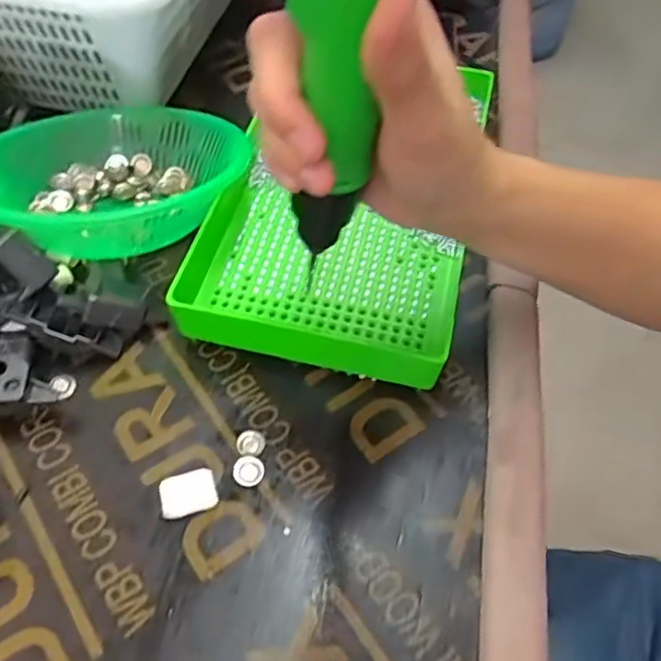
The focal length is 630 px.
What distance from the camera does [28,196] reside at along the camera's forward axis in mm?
387

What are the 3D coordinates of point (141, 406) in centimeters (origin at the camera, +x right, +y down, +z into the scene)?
(-10.1, 4.0, 33.7)

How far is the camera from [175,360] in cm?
35.3

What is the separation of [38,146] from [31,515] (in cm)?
22.7

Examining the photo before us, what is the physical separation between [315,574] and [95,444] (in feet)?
0.43

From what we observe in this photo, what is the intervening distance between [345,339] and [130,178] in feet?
0.66

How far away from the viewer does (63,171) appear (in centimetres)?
40.8

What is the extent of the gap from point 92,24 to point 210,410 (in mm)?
231

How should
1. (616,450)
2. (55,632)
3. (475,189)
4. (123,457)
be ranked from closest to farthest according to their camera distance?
(475,189), (55,632), (123,457), (616,450)

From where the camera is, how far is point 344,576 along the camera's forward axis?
293 millimetres

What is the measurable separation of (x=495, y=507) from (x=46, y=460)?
0.737ft

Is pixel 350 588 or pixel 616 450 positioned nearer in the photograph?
pixel 350 588

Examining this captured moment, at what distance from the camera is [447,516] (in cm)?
30.9

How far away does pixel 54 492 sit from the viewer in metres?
0.31

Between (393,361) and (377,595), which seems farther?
(393,361)

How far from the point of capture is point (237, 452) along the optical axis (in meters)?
0.32

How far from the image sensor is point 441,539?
30.1cm

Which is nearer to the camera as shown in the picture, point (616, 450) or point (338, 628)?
point (338, 628)

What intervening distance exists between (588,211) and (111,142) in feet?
1.02

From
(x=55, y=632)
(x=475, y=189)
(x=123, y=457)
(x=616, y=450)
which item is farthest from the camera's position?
(x=616, y=450)

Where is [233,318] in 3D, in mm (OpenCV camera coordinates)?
(-50, -6, 323)

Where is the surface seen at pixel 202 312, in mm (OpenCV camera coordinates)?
(-66, -9, 324)

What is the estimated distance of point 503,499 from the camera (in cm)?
30.8
